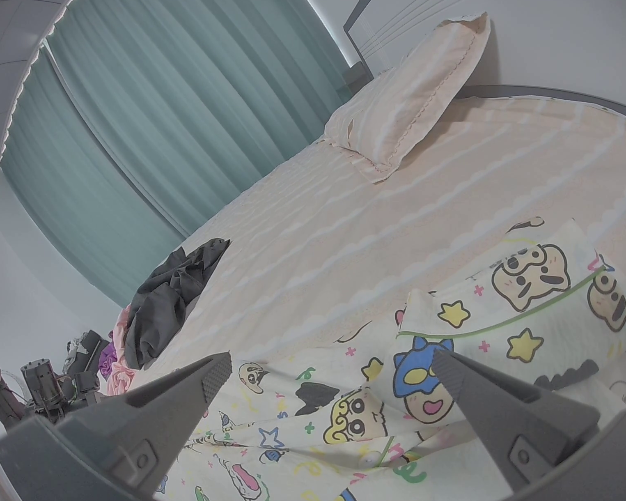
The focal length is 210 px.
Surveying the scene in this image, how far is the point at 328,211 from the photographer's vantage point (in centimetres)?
37.6

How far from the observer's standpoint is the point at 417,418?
9.0cm

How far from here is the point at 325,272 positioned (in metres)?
0.27

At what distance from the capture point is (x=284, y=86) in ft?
3.90

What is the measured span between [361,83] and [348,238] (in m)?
1.28

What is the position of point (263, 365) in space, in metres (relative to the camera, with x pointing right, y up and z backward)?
(-0.053, -0.121, -0.205)

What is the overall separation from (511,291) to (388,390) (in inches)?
4.01

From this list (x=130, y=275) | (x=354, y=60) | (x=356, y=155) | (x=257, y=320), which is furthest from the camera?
(x=130, y=275)

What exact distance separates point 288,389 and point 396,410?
94mm

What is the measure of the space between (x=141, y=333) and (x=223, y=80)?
1.47 metres

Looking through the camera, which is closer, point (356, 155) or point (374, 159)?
point (374, 159)

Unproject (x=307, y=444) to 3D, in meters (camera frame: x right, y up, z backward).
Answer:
(-0.006, -0.133, -0.115)

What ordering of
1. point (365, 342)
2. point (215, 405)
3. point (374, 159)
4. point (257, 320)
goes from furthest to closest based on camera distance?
point (374, 159) > point (257, 320) > point (215, 405) > point (365, 342)

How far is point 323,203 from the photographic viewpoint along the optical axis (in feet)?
1.35

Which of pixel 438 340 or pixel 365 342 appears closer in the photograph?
pixel 438 340

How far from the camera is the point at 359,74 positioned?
995 millimetres

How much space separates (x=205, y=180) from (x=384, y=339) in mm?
1653

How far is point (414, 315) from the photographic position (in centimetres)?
14.0

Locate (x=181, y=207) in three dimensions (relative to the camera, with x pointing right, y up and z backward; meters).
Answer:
(-1.035, 0.337, -1.510)

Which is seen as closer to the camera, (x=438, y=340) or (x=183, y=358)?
(x=438, y=340)

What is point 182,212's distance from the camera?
1.53 meters

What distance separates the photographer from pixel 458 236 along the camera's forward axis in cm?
18.5

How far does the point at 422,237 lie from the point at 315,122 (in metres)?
1.46
